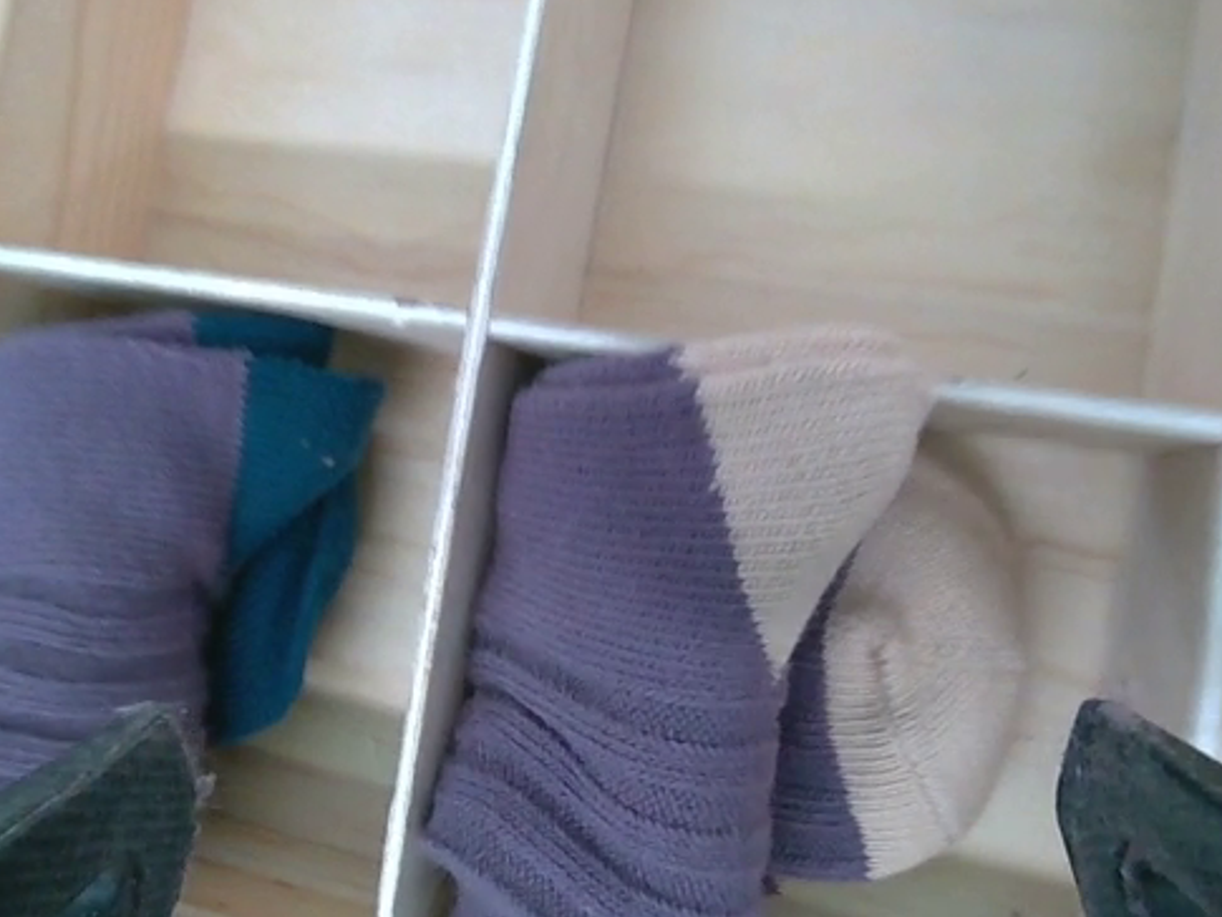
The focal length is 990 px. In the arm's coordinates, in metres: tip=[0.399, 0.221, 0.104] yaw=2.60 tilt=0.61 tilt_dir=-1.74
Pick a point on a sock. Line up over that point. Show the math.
Sock: pixel (686, 492)
Where the gripper would land: (694, 689)
Error right in the picture ≈ -0.001 m
Error up in the picture ≈ 0.026 m
Picture right, in the arm's axes = (cos(yaw), sin(yaw)) = (cos(2.60), sin(2.60)) = (-0.857, 0.516)
Picture up, in the arm's axes = (-sin(yaw), cos(yaw)) = (-0.516, -0.857)
Move = error right × picture right + error up × picture up = -0.001 × (-0.857, 0.516) + 0.026 × (-0.516, -0.857) = (-0.013, -0.023) m
Goal = tip + move = (0.399, 0.221) + (-0.013, -0.023) = (0.386, 0.198) m
Distance to move = √((-0.013)² + (-0.023)²) = 0.026 m
Lined up to begin with (within 0.02 m)? 0.026 ≥ 0.02, so no
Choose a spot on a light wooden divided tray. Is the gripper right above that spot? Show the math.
Light wooden divided tray: pixel (490, 84)
Where the gripper would land: (694, 689)
Error right in the picture ≈ -0.053 m
Error up in the picture ≈ 0.113 m
Picture right, in the arm's axes = (cos(yaw), sin(yaw)) = (cos(2.60), sin(2.60)) = (-0.857, 0.516)
Picture up, in the arm's axes = (-sin(yaw), cos(yaw)) = (-0.516, -0.857)
Move = error right × picture right + error up × picture up = -0.053 × (-0.857, 0.516) + 0.113 × (-0.516, -0.857) = (-0.013, -0.124) m
Goal = tip + move = (0.399, 0.221) + (-0.013, -0.124) = (0.386, 0.097) m
Distance to move = √((-0.013)² + (-0.124)²) = 0.125 m
Lined up (within 0.02 m)? 0.125 ≥ 0.02, so no
